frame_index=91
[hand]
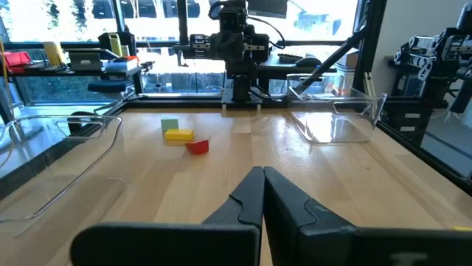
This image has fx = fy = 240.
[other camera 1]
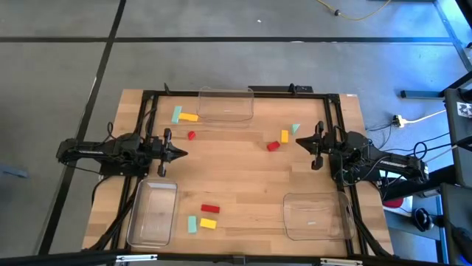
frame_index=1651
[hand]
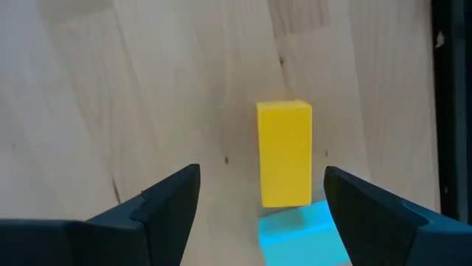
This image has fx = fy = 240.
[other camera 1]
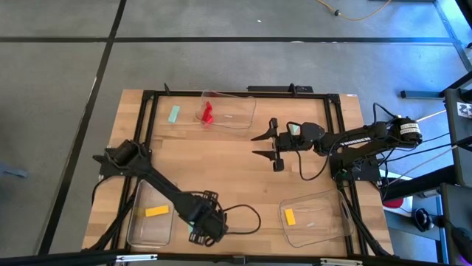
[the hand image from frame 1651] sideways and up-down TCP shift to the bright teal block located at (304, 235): 1.3 inches to the right; 2.4 inches down.
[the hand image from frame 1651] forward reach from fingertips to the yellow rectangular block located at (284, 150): 1.3 inches.
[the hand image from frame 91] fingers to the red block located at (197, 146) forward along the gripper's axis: 14.1 inches.
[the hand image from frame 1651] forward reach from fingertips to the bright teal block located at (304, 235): 1.1 inches.
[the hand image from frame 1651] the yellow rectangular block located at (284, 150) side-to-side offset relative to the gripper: 0.7 inches to the right.
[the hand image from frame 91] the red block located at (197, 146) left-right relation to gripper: Left.
